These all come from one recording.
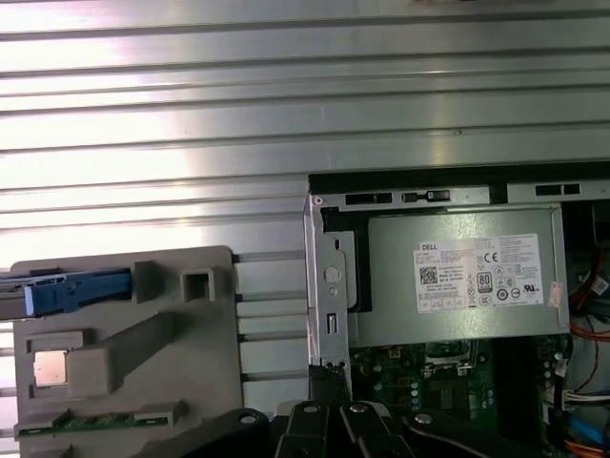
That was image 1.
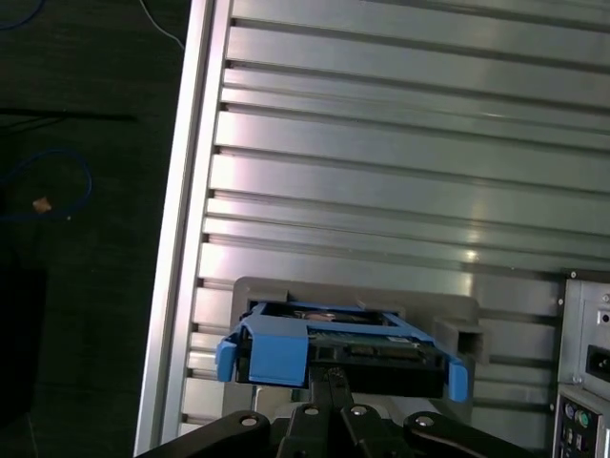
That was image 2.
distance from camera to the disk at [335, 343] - 18.5 centimeters.
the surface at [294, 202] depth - 33.8 centimeters.
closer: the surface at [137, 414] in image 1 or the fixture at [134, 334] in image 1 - The fixture at [134, 334] in image 1.
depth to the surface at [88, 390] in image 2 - 111.2 centimeters.
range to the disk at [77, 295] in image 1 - 25.4 centimeters.
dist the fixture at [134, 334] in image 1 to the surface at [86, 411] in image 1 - 15.2 centimeters.
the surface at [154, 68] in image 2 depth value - 115.2 centimeters.
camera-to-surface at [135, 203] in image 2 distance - 113.2 centimeters.
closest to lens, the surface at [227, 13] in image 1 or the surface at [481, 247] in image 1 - The surface at [481, 247] in image 1.
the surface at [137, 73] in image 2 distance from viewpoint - 115.0 centimeters.
